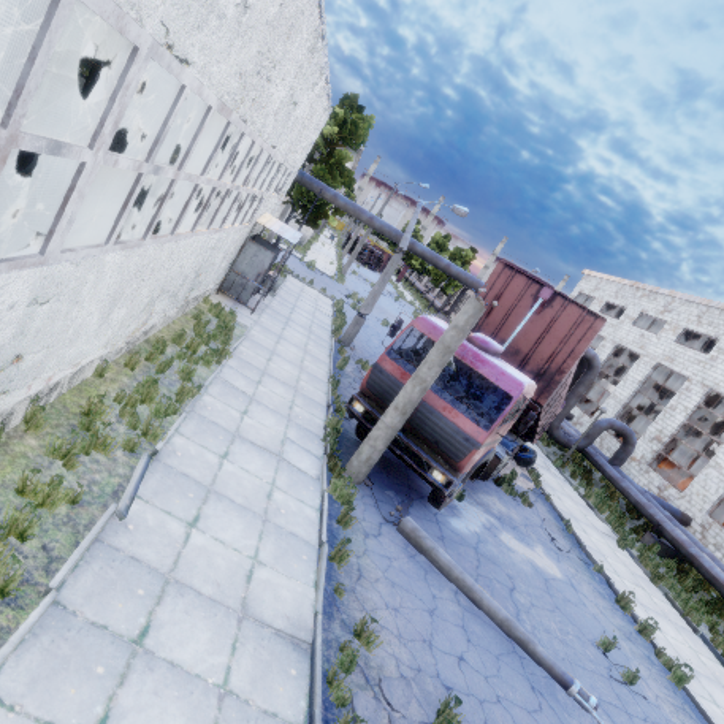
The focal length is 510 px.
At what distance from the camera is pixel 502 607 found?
1039cm

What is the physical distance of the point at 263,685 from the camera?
5750 millimetres

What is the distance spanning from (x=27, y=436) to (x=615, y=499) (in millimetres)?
24887

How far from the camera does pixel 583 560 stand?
15402mm

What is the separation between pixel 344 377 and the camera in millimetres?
17646

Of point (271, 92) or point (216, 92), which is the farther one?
point (271, 92)

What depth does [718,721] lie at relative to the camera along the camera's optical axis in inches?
459

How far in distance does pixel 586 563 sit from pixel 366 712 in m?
11.1

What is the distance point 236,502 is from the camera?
817 cm

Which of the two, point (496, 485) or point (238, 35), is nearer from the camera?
point (238, 35)

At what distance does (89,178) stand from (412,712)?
7329 millimetres

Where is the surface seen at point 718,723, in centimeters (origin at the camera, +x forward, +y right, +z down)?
(1159, 716, 728)

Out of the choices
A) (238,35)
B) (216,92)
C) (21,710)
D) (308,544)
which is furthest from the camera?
(308,544)

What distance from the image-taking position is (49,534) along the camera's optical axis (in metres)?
5.62

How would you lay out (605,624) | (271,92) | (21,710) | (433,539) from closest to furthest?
(21,710), (271,92), (433,539), (605,624)

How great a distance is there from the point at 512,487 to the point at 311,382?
715 cm

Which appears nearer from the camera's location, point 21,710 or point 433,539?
point 21,710

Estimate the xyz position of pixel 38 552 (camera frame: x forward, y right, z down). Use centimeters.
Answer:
(537, -351, 205)

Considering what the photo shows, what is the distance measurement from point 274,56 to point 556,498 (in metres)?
17.7

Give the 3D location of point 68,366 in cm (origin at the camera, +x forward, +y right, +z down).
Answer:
(736, -447, 7)

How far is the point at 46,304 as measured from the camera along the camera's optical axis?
5.46m

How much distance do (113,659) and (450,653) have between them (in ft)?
17.0

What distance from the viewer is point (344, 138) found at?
25.6 meters
